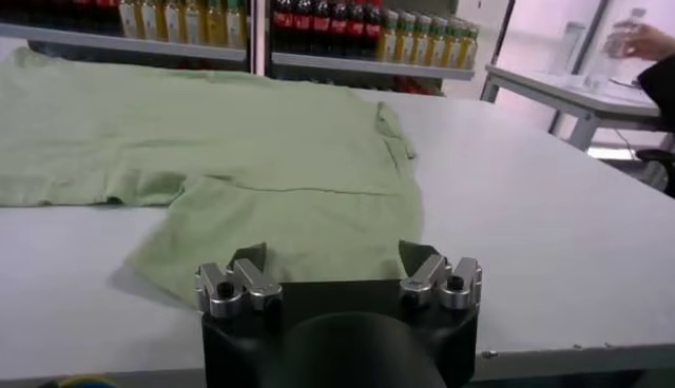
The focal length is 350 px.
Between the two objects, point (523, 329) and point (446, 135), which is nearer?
point (523, 329)

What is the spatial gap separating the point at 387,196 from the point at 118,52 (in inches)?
63.60

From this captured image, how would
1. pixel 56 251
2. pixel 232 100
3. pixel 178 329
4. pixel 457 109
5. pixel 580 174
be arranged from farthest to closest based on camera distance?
pixel 457 109 > pixel 232 100 > pixel 580 174 > pixel 56 251 > pixel 178 329

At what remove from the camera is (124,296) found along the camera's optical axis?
7.53 inches

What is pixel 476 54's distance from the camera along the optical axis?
150.4cm

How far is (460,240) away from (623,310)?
0.111 meters

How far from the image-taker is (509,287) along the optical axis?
23.2 centimetres

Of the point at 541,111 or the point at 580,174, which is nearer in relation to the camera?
the point at 580,174

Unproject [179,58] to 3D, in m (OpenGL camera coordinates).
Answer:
(-0.690, 0.585, -1.467)

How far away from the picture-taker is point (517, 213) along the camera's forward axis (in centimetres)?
32.4

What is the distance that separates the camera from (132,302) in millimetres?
189

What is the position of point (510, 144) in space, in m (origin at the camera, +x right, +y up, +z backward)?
(0.244, 0.073, -0.495)

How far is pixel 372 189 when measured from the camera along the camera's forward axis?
0.326 metres

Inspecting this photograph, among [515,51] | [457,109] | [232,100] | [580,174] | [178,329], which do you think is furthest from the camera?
[515,51]

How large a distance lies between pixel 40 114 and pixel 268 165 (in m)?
0.273

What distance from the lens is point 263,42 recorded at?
1232 millimetres

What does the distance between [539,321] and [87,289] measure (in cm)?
26.5

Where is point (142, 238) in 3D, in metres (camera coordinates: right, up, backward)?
(-0.137, -0.030, -0.237)

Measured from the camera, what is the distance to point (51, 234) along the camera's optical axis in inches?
8.94

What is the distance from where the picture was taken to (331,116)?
0.500 m

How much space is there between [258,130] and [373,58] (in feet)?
3.782

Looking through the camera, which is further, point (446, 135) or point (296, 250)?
point (446, 135)

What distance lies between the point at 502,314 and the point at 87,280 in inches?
9.71
